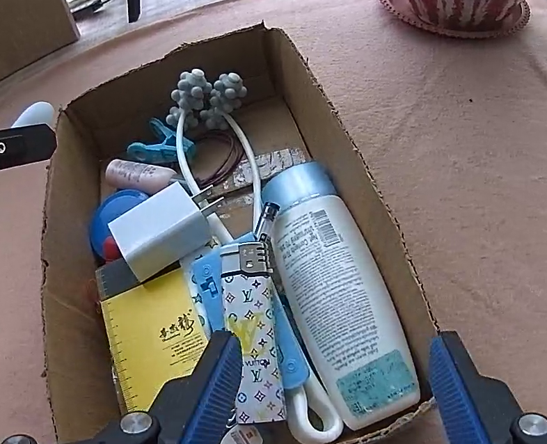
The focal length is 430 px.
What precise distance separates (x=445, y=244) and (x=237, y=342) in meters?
0.16

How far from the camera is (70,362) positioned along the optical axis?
0.622 feet

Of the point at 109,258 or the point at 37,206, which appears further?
the point at 37,206

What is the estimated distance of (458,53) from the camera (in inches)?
12.65

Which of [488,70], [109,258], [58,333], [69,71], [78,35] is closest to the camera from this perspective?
[58,333]

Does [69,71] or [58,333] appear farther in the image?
[69,71]

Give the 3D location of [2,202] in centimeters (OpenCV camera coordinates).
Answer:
(-24.9, -1.8, 33.5)

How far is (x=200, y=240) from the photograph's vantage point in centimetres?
22.1

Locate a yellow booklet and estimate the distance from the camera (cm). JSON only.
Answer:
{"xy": [154, 339], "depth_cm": 19.7}

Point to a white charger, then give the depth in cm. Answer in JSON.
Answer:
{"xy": [158, 231], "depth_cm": 21.1}

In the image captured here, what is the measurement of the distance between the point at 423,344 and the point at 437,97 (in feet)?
0.68

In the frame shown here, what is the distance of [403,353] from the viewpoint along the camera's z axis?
0.17m

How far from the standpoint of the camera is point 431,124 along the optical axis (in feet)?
0.93

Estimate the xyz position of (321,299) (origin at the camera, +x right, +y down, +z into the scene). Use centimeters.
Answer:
(2.1, 3.6, 19.3)

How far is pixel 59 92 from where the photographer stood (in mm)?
404

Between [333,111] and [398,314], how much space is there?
10.8 centimetres

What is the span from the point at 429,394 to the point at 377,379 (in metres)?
0.03

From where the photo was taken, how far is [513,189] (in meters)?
0.24

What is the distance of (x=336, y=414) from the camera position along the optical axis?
0.573ft

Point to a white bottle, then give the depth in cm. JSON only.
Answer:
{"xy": [342, 290], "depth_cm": 19.1}
